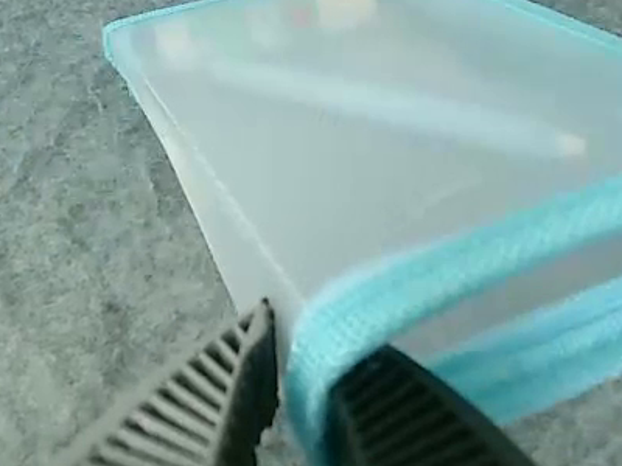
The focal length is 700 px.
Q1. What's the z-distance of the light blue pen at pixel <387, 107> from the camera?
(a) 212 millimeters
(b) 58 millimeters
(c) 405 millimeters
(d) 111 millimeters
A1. a

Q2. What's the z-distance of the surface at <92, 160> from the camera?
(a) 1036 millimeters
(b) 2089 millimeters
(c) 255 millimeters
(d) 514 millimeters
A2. c

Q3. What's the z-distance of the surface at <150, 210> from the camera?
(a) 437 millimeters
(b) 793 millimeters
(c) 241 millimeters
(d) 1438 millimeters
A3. c

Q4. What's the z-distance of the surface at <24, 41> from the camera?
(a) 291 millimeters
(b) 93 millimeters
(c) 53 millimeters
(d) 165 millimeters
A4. a

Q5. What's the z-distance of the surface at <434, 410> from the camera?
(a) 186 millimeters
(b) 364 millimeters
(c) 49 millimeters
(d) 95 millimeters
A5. d

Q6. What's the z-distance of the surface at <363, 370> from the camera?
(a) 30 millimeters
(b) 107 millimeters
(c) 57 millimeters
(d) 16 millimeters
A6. b

